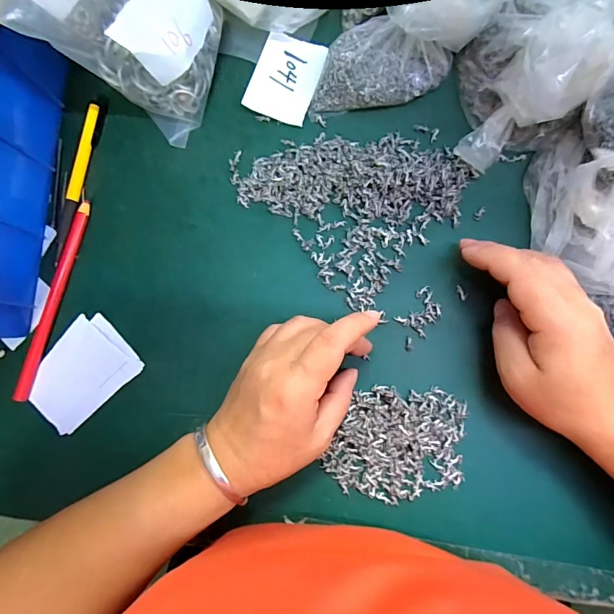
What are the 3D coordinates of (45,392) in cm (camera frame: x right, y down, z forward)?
(-19.8, 6.5, 30.5)

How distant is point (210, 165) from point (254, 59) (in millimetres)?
92

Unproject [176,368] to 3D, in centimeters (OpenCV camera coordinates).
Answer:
(-9.8, 4.6, 30.3)

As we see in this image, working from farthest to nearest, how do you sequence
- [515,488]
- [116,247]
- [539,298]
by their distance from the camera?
[116,247]
[515,488]
[539,298]

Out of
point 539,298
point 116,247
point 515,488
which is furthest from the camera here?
point 116,247

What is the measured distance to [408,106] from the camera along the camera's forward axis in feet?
1.050

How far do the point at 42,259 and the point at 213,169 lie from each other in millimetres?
151

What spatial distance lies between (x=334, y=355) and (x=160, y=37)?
23.6 cm

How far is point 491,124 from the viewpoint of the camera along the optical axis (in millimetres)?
280

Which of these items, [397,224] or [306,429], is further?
[397,224]

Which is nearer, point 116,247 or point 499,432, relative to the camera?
point 499,432

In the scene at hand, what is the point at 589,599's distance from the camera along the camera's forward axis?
26.5 centimetres

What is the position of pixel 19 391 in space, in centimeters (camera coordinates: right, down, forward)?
(-21.3, 6.2, 29.8)

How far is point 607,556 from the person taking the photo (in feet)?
0.891

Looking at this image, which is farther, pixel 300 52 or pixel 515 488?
pixel 300 52

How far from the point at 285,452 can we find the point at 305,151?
0.221 metres

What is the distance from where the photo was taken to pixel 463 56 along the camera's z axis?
31.0 centimetres

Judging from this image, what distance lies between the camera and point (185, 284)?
31.1 centimetres

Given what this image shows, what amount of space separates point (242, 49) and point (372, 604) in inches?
14.94

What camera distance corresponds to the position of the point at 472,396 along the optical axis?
0.287 metres

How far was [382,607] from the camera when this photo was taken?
0.603ft

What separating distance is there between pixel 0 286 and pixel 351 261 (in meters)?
0.260

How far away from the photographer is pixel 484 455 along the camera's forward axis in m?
0.284
